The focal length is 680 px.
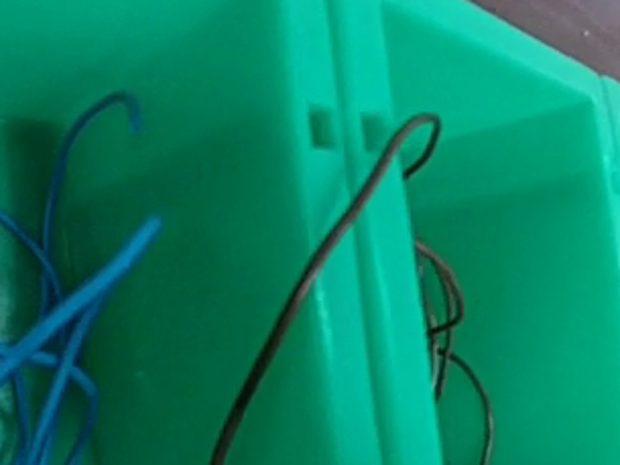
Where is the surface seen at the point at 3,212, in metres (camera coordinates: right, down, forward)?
(-0.066, -0.005, 0.137)

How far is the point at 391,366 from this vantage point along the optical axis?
0.321ft

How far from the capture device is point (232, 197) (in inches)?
4.17

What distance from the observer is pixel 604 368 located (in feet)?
0.59

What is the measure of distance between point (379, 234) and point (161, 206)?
0.04 meters

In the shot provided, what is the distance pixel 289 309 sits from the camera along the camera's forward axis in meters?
0.09

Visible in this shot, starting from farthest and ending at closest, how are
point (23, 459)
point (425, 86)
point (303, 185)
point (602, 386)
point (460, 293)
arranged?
point (460, 293) > point (602, 386) > point (425, 86) > point (23, 459) > point (303, 185)

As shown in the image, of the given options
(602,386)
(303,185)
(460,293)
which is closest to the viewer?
(303,185)

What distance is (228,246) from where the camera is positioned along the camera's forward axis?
0.11 m

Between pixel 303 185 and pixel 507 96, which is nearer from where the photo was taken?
pixel 303 185

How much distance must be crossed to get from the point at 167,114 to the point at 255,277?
0.118 ft

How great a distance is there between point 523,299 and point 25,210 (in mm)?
143

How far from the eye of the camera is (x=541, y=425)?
194mm

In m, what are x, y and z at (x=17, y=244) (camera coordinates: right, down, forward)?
(-0.064, 0.002, 0.140)

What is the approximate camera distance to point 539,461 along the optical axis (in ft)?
0.64

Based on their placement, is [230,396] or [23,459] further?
[23,459]

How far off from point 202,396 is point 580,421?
0.13 m

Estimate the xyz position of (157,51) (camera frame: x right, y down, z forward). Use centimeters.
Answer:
(-2.8, -3.3, 11.9)

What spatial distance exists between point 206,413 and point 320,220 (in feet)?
0.13

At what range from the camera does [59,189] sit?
0.484ft

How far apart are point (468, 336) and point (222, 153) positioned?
0.13m

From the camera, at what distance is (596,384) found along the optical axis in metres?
0.18

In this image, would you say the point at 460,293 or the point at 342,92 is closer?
the point at 342,92
